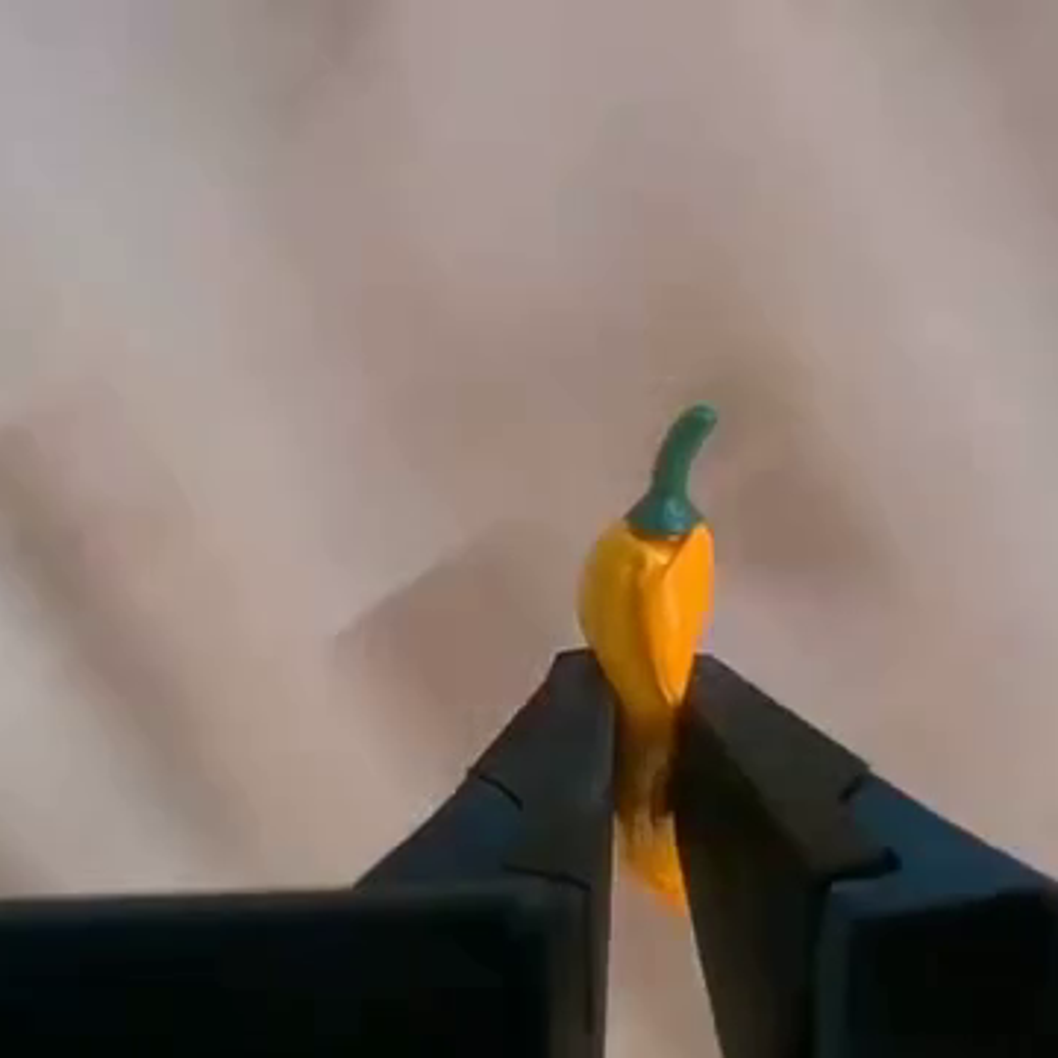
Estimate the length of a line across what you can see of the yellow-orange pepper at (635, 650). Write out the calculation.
Actual size ≈ 1.1 cm
Endpoints: (591, 647), (696, 656)
Apparent size = √((696 - 591)² + (656 - 647)²) = 105 px
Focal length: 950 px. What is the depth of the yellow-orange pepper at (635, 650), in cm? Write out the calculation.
Distance = focal length · actual size / apparent size = 950 · 1.1 / 105 = 10.0 cm
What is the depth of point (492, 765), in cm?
7.5
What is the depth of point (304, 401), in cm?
16.3
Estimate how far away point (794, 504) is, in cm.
16.0
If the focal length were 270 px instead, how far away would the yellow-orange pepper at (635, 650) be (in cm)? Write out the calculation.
Distance = focal length · actual size / apparent size = 270 · 1.1 / 105 = 2.8 cm
